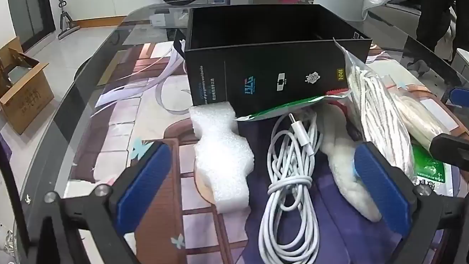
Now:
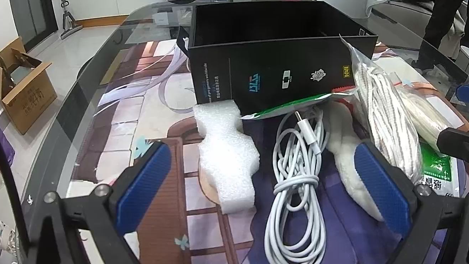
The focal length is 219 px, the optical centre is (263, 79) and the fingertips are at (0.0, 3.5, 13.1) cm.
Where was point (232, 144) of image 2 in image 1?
[228, 145]
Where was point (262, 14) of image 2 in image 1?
[258, 17]
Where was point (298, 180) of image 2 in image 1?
[292, 181]
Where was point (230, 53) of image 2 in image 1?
[225, 55]
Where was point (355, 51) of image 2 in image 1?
[348, 54]
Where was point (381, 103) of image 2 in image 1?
[374, 105]
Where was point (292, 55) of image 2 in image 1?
[287, 58]
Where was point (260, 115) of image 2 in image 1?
[255, 117]
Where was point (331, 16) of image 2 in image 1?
[326, 19]
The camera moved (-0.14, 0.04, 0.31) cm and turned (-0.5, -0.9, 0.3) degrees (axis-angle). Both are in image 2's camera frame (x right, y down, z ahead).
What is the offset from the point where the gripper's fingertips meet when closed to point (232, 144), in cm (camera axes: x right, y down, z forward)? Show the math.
Same point in image 1: (228, 145)
Lens distortion: small
With the camera's turn undone = (228, 145) rotated by (0.5, 0.9, -0.3) degrees = (232, 143)
Disparity in y = 143 - 144 = -1 px, too small to triangulate
Depth ≈ 14.8 cm
Right of the camera = (x - centre x) × depth / focal length = (232 - 263) × 14.8 / 219 = -2.1 cm
Down from the camera = (y - centre y) × depth / focal length = (144 - 79) × 14.8 / 219 = 4.4 cm
Offset = (right, down, depth) - fingertips = (-2.1, 4.4, 14.8) - (0.0, 3.5, 13.1) = (-2.1, 0.9, 1.7) cm
Would the fingertips close on that exact spot? maybe
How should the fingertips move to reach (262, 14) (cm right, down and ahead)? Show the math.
Same point in image 1: (258, 17)
Lens distortion: small
With the camera's turn undone = (258, 17) rotated by (0.5, 0.9, -0.3) degrees = (261, 15)
Disparity in x = 261 - 262 = -1 px, too small to triangulate
Depth ≈ 27.4 cm
Right of the camera ≈ -0.1 cm
Down from the camera ≈ -8.3 cm
Offset = (right, down, depth) - fingertips = (-0.1, -8.3, 27.4) - (0.0, 3.5, 13.1) = (-0.1, -11.8, 14.3) cm
Would the fingertips close on that exact spot? no
